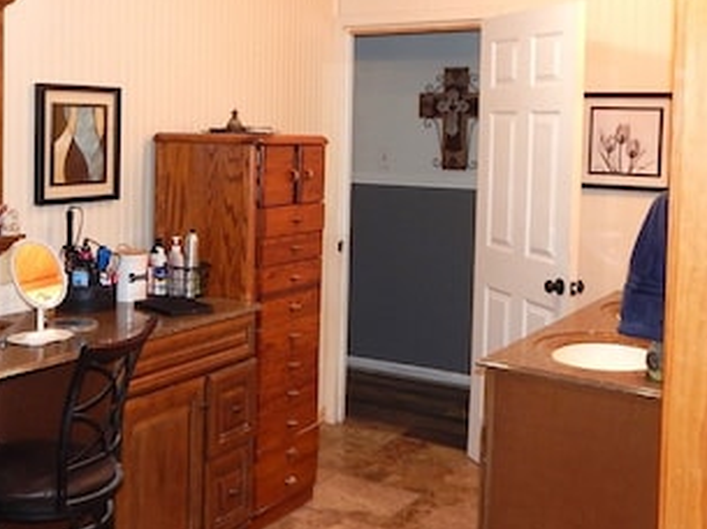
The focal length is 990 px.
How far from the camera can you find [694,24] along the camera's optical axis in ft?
7.61

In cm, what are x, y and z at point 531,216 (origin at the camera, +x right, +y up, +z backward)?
(75, 21, -437)

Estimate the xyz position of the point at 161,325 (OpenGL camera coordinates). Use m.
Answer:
(-0.64, -0.21, -3.28)

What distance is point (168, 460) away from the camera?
333 cm

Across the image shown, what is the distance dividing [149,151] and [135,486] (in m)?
1.38

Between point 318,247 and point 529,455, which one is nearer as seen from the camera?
point 529,455

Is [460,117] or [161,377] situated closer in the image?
[161,377]

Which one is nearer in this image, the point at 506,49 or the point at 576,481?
the point at 576,481

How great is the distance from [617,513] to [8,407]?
1855 mm

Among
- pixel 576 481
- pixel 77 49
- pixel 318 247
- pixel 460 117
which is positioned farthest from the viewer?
pixel 460 117

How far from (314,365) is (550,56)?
162 cm

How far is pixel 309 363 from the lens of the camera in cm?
425

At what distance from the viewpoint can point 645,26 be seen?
4.43m

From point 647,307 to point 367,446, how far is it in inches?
80.0

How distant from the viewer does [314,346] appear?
14.0 feet

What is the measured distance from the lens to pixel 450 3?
4.87m

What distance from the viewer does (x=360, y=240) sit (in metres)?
6.49

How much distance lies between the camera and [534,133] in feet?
14.2

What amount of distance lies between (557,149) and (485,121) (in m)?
0.57

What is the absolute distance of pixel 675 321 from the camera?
2.43 meters

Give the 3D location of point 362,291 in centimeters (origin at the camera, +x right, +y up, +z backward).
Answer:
(5, -17, -655)

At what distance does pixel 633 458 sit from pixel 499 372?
0.43 metres

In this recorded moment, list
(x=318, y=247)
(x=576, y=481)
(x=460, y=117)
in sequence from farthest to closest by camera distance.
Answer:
1. (x=460, y=117)
2. (x=318, y=247)
3. (x=576, y=481)
